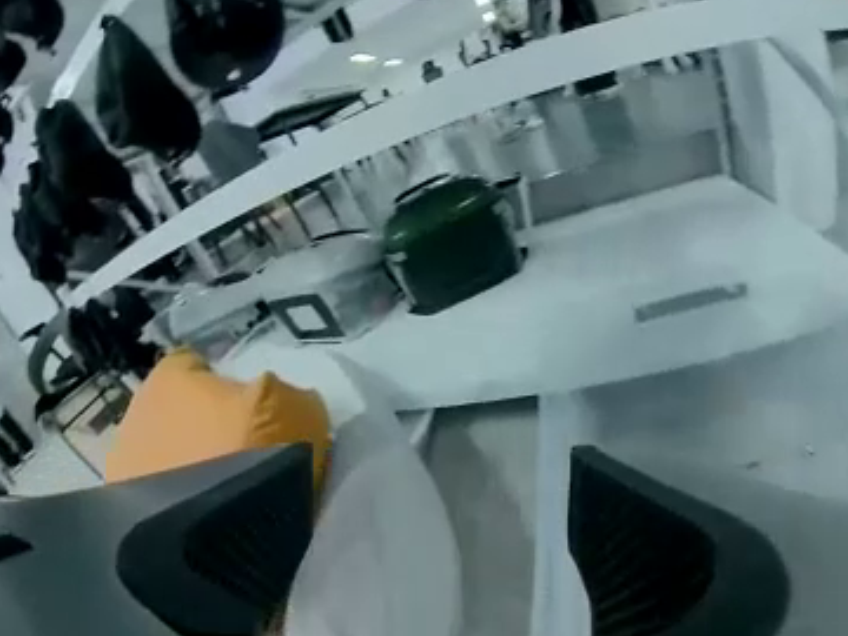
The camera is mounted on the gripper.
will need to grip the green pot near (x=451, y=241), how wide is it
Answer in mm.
Best guess: 284mm.
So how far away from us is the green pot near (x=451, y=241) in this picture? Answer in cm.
Somewhere near 76.1cm.
